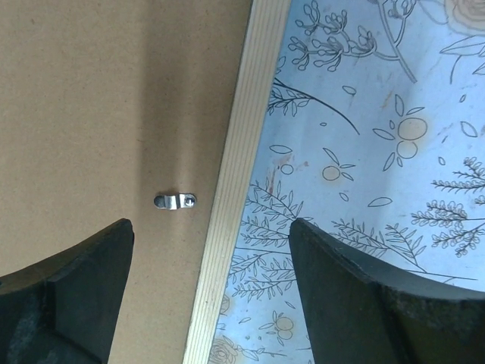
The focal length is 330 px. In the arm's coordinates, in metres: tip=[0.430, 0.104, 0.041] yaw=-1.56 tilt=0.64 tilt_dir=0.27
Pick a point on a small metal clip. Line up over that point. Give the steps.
Small metal clip: at (183, 200)
Spot straight below the gripper: (218, 212)
Gap right in the image ≈ -0.020 m
Gap up in the image ≈ 0.003 m
Image right, in the arm's axes = (cos(yaw), sin(yaw)) = (cos(-1.56), sin(-1.56)) = (0.011, -1.000)
Image up, in the arm's axes = (-sin(yaw), cos(yaw)) = (1.000, 0.011)
Move = gap right · image right + gap up · image up = -0.020 · (0.011, -1.000) + 0.003 · (1.000, 0.011) = (0.003, 0.020) m
New position = tip + move = (0.430, 0.104) + (0.003, 0.020) = (0.433, 0.124) m
Distance to move = √(0.003² + 0.020²) = 0.02022 m
Already lined up (within 0.02 m)? 0.02022 ≥ 0.02, so no
